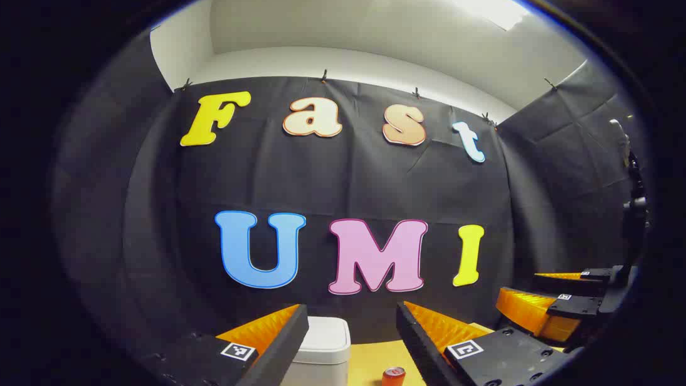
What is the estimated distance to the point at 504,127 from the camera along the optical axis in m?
0.894

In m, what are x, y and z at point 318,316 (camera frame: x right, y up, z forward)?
(-0.099, -0.515, 0.611)

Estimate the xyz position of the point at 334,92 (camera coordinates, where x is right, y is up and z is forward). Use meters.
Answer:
(-0.044, 0.533, 0.829)

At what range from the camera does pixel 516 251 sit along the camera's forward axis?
67.0 centimetres

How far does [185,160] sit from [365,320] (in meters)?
1.046

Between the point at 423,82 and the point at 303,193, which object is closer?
the point at 303,193

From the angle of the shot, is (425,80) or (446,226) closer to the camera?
(446,226)

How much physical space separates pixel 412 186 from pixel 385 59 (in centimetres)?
189.3

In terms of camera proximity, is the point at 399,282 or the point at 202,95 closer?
the point at 399,282

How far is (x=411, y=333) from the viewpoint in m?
0.091

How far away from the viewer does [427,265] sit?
67.2 centimetres

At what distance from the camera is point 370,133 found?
79.3cm

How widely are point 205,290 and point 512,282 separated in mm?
1425

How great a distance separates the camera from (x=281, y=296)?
60.6 cm

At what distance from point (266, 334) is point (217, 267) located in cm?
69.0

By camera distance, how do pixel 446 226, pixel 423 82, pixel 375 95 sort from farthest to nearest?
1. pixel 423 82
2. pixel 375 95
3. pixel 446 226

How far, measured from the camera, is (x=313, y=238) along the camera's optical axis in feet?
2.194

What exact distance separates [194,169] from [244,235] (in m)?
0.389

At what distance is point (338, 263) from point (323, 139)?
0.532m

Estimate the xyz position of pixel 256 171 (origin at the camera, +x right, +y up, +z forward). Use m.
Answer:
(-0.317, 0.093, 0.688)

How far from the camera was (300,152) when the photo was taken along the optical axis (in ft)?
2.420

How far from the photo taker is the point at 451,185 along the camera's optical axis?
770 millimetres

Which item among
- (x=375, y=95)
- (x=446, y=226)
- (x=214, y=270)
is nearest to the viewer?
(x=214, y=270)
